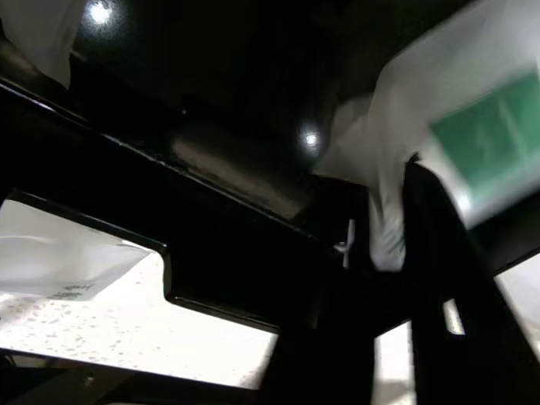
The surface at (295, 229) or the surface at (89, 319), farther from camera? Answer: the surface at (89, 319)
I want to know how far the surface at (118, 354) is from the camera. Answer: 0.267 m
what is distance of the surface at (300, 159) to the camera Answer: 0.175 m
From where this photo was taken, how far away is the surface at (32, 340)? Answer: 0.248 m
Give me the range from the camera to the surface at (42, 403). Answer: 0.387 m
